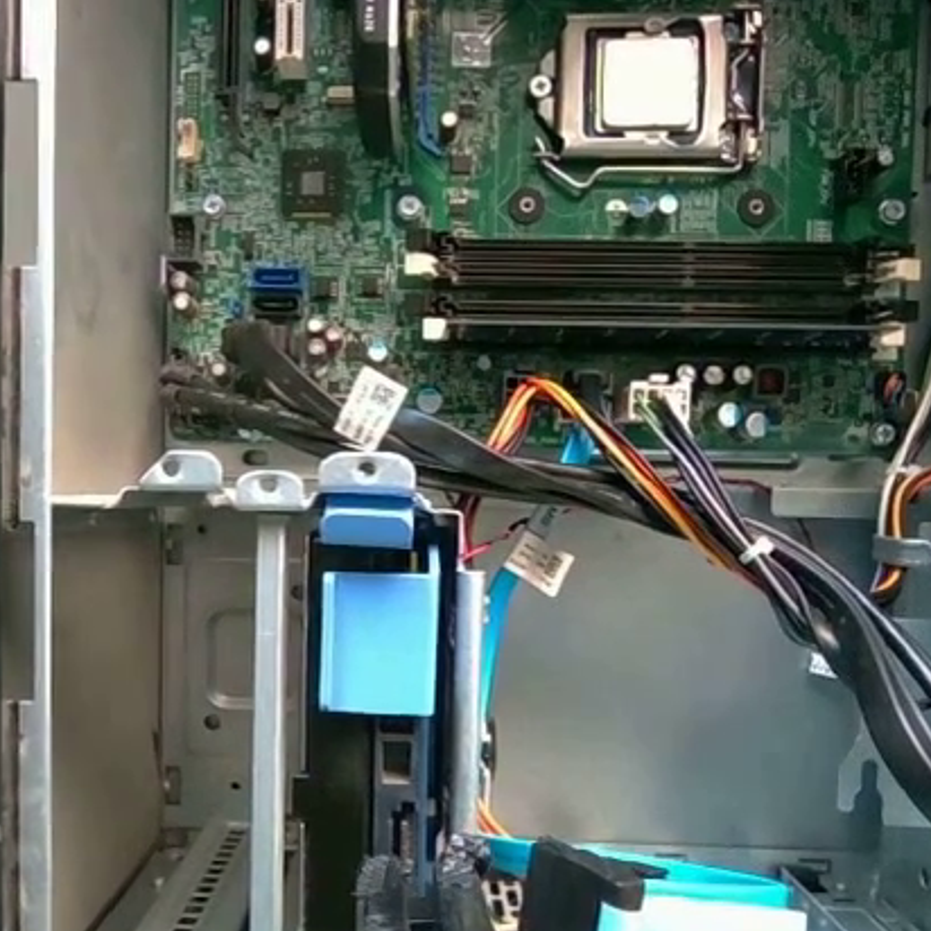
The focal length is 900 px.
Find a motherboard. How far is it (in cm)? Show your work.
Position in the image: (627, 197)
Edges: (172, 227), (909, 227)
Apparent span = 909 - 172 = 737 px
Real span: about 24.1 cm
Depth = focal length * real span / apparent span = 900 * 24.1 / 737 = 29.4 cm
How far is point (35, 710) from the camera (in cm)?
15.9
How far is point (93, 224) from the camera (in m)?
0.240
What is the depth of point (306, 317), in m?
0.299
